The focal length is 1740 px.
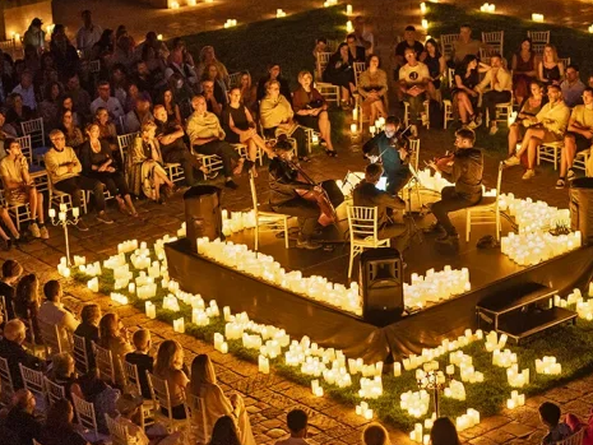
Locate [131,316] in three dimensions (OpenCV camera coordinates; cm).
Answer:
(-155, 89, 1654)

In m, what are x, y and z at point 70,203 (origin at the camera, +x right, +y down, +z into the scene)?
(-2.44, -0.21, 18.99)

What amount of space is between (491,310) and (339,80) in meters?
7.04

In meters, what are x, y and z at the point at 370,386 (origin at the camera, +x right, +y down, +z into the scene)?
(0.62, 1.37, 14.53)

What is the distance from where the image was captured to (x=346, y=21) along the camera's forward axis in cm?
2707

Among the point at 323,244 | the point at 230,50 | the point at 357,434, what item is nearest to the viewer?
the point at 357,434

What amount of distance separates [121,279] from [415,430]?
4.61 m

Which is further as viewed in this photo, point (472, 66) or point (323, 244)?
point (472, 66)

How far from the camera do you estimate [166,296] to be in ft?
55.4

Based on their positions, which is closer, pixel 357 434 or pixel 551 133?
pixel 357 434

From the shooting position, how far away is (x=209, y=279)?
54.0 ft

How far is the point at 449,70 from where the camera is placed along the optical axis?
72.7 ft

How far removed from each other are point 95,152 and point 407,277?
15.6 feet

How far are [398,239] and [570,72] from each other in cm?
453

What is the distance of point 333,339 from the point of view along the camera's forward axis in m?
15.3

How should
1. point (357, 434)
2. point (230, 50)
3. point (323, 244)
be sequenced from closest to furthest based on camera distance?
point (357, 434)
point (323, 244)
point (230, 50)

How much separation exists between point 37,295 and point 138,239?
6.94 ft

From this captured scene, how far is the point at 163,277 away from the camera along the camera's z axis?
17275mm

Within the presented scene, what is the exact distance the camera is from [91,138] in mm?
19010

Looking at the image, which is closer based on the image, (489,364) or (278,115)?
(489,364)

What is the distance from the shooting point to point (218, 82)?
830 inches

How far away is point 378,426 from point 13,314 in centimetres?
458

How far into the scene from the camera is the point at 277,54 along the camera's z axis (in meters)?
25.5
